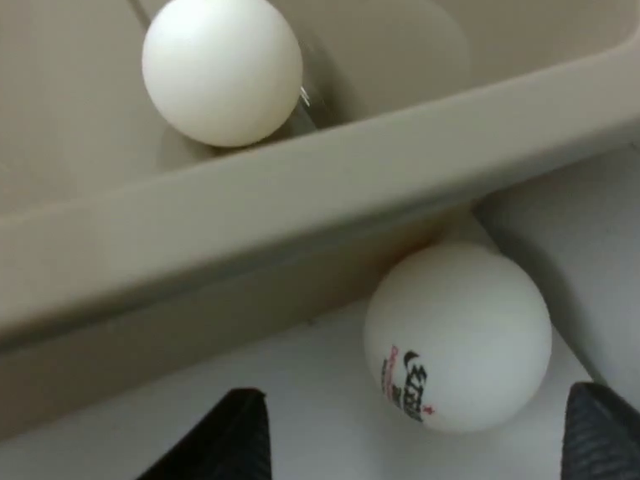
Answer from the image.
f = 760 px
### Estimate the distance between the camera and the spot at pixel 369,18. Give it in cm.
20.8cm.

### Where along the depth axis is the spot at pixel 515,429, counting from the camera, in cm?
18.1cm.

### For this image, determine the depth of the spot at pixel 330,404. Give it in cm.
17.9cm.

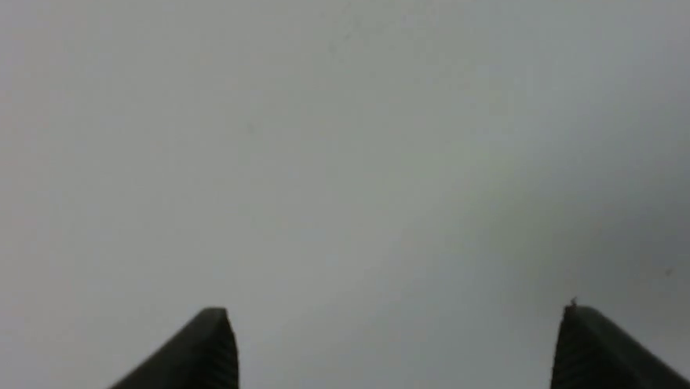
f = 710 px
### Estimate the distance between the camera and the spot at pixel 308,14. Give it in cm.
15.7cm.

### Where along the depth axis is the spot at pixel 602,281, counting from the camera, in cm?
20.3cm.

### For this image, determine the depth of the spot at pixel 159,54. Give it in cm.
15.9cm.

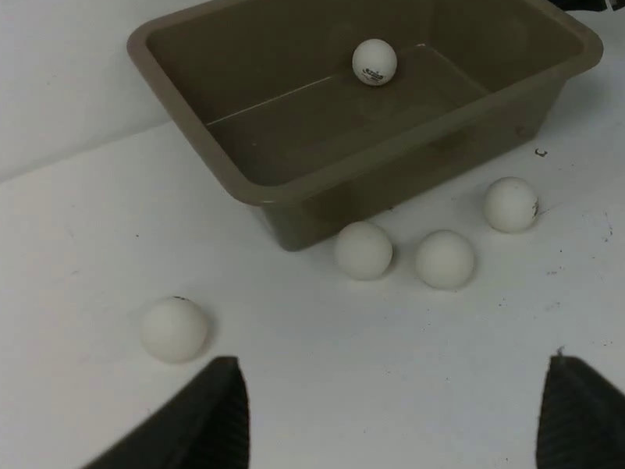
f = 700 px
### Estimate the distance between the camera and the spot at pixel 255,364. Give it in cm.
45.4cm.

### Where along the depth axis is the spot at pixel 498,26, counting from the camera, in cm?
58.8cm.

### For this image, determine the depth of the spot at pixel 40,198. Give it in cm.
57.1cm.

